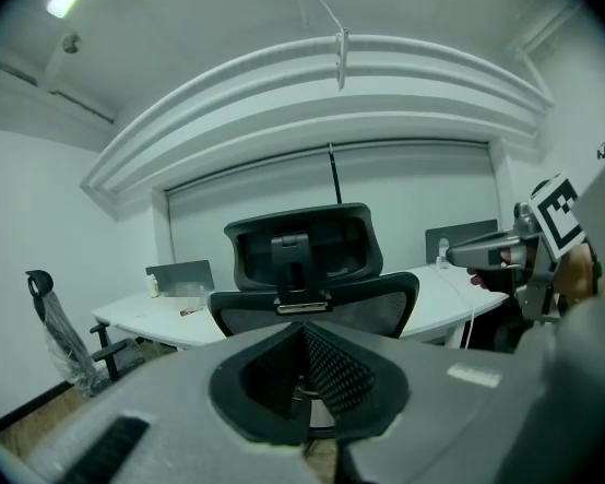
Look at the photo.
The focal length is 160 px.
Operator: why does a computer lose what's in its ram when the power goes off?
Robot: ordinary ram is volatile, so it needs constant power to hold its data.
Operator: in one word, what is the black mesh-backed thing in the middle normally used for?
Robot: sitting
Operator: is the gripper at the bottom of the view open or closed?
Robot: can't tell for sure
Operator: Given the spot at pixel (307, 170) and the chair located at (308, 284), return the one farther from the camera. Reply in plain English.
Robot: When the spot at pixel (307, 170) and the chair located at (308, 284) are compared by camera distance, the farther is the spot at pixel (307, 170).
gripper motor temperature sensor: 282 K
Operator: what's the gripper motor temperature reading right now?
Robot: the gripper motor temperature reads 282 K.
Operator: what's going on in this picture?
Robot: it's a wide fisheye view of a white-walled office with black mesh chairs, white desks, a covered window and someone's hand near a device with a square black and white marker on the right.
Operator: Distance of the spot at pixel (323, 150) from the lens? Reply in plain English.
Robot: The estimated depth of the spot at pixel (323, 150) from the camera is 1.22m.
